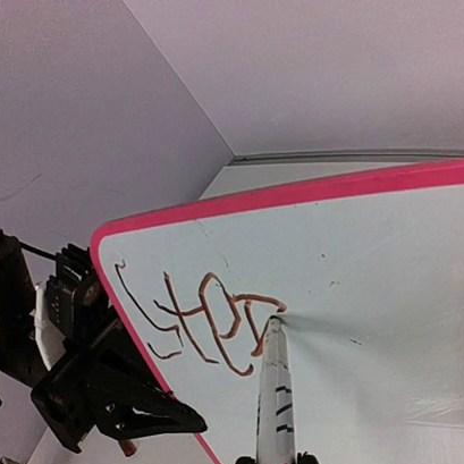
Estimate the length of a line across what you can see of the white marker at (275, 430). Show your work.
Real size ~ 1.0 cm
Endpoints: (256, 430), (294, 430)
Apparent size = 294 - 256 = 38 px
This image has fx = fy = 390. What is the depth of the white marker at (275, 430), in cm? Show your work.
Depth = focal length * real size / apparent size = 390 * 1.0 / 38 = 10.3 cm
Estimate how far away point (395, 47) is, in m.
0.430
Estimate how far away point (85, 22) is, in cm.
51.3
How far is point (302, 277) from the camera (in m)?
0.131
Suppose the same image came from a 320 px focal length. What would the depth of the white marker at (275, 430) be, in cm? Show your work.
Depth = focal length * real size / apparent size = 320 * 1.0 / 38 = 8.4 cm
